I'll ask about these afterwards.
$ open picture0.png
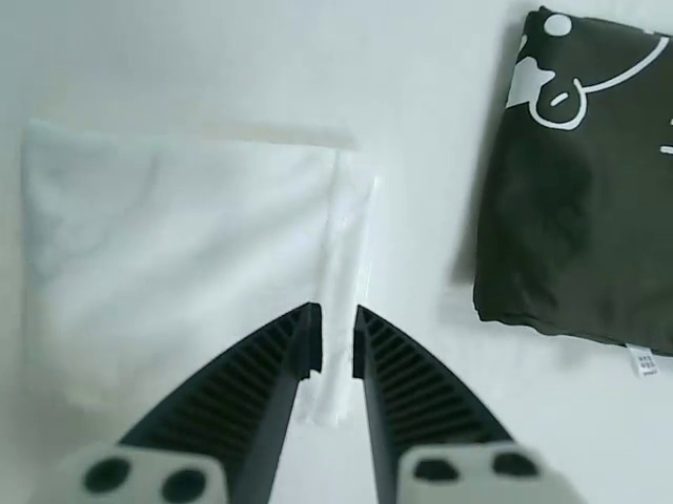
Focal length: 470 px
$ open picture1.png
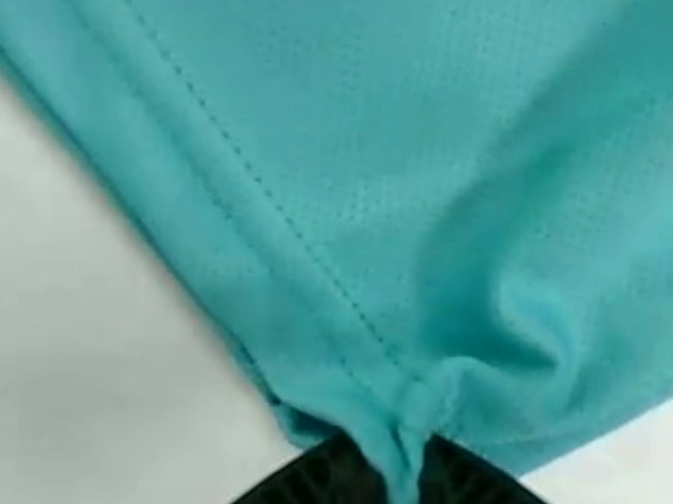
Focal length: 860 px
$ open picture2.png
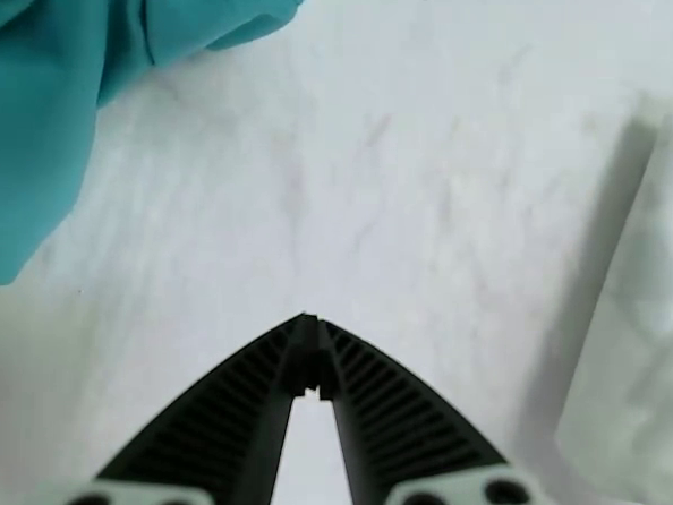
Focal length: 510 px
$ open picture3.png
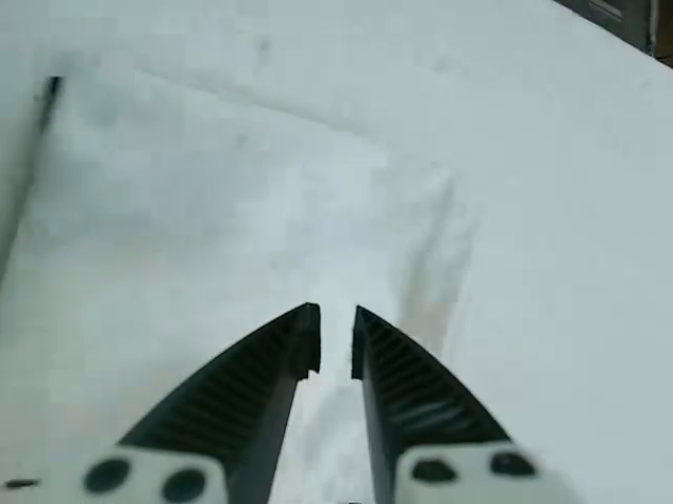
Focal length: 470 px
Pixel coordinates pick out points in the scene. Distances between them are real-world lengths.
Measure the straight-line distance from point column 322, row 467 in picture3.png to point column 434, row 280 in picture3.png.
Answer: My estimate is 10.2 centimetres.
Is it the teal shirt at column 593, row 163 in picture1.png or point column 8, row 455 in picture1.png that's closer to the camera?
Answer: The teal shirt at column 593, row 163 in picture1.png sits closer.
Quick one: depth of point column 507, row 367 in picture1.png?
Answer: It's roughly 13.2 centimetres from the lens.
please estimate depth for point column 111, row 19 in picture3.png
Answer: 19.2 centimetres.
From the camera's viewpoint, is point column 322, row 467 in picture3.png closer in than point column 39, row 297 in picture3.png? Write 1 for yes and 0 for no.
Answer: 0
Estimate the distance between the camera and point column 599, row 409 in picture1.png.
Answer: Approximately 13.3 centimetres.
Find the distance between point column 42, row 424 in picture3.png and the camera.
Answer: I'd say 17.2 centimetres.
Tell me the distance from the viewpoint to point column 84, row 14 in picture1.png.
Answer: It's 12.6 centimetres away.
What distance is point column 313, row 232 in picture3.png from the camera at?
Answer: Roughly 21.7 centimetres.
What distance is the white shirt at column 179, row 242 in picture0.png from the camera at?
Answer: It's 23.9 centimetres away.
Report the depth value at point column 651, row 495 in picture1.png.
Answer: Around 14.9 centimetres.
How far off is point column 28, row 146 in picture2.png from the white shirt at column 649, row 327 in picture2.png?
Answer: They're about 23.1 centimetres apart.
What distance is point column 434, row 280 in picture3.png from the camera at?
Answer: The depth is 23.9 centimetres.
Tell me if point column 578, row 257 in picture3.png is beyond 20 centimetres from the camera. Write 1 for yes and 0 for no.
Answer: 1
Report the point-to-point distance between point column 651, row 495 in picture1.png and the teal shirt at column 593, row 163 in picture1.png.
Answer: About 6.7 centimetres, straight-line.
